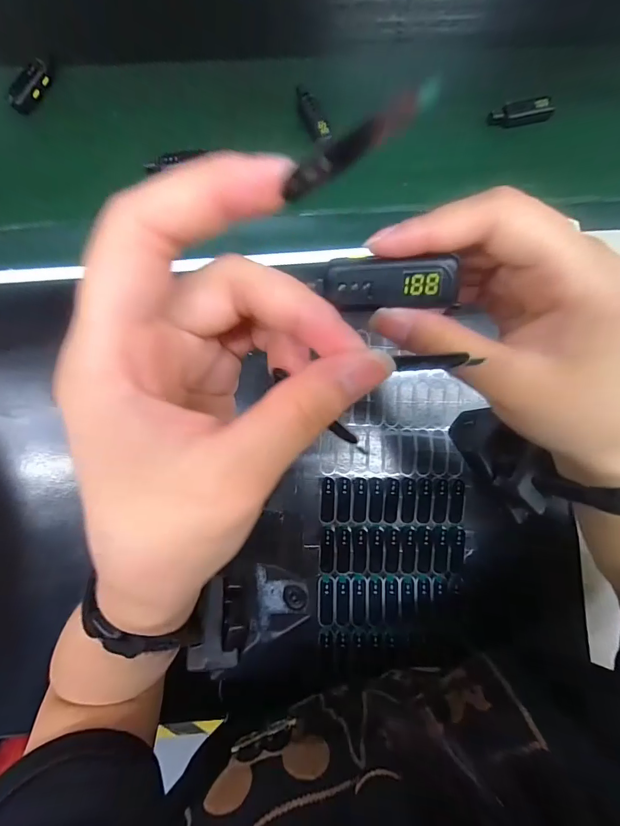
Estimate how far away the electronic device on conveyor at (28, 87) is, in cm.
33.4
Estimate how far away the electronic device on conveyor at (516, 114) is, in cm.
34.7
